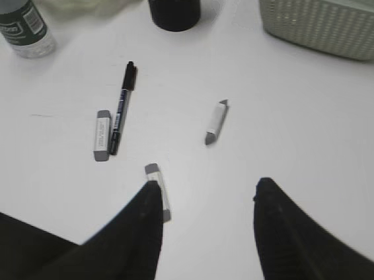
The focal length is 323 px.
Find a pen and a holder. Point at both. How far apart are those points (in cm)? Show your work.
Pen: pixel (122, 107), depth ≈ 39.2 cm
Holder: pixel (172, 7), depth ≈ 43.5 cm
Offset across the image ≈ 14.8 cm
Depth offset = 43.5 - 39.2 = 4.3 cm
Total distance = √(offset across the image² + depth offset²) = √(14.8² + 4.3²) = 15.4 cm
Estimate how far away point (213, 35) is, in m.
0.464
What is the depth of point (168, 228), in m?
0.330
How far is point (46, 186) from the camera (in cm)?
35.1
